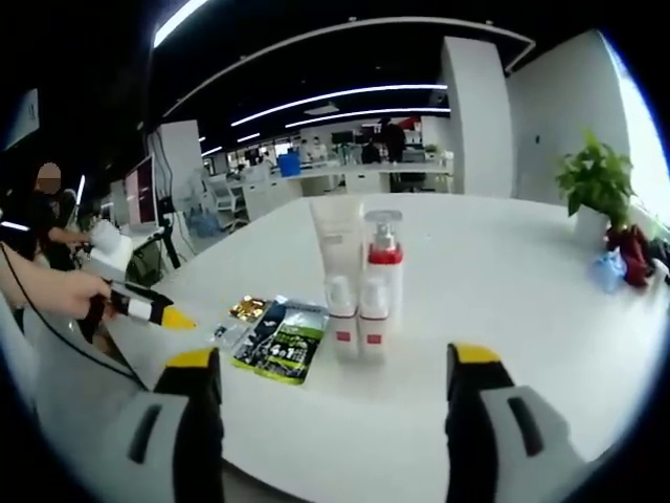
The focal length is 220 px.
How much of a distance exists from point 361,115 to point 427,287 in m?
5.630

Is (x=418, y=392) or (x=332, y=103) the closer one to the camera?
(x=418, y=392)

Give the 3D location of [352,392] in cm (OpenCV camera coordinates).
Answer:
(2.1, 15.8, 20.6)

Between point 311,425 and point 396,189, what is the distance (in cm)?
340.8

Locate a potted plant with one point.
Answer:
[598,179]

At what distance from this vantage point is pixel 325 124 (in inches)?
200.70

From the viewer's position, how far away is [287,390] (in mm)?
215

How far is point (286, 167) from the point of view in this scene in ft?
9.361

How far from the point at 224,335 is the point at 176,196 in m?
4.475

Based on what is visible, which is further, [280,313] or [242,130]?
[242,130]

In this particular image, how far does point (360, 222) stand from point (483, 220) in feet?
2.037

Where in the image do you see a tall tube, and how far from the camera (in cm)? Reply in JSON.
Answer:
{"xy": [338, 236], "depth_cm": 23.8}

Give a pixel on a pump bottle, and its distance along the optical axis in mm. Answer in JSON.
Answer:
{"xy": [383, 257], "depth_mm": 221}

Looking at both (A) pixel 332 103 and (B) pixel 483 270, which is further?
(A) pixel 332 103

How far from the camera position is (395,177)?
3164mm

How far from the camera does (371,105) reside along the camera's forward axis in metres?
4.522

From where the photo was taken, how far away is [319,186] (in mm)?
3566

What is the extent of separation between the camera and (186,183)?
12.078 feet

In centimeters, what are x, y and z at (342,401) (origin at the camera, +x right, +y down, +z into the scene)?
(1.1, 16.3, 19.6)

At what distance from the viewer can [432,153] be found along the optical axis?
4065 mm
